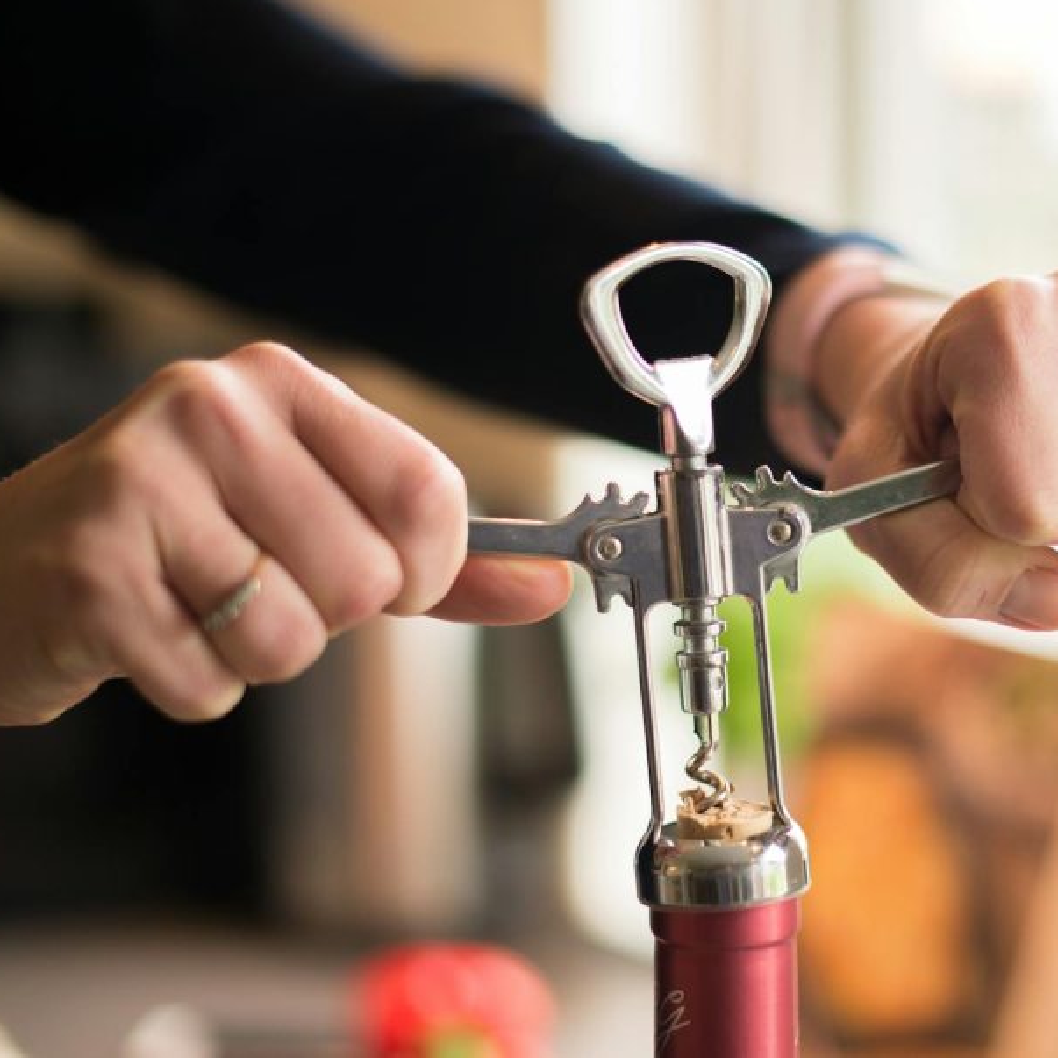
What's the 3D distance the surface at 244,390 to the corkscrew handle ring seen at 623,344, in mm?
76 mm
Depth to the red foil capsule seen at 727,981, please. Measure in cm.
57.8 cm
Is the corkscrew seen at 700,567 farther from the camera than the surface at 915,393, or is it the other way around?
The surface at 915,393
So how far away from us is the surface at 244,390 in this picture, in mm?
574 mm
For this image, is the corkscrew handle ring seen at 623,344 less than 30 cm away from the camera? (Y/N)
N
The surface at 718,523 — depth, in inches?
23.2 in
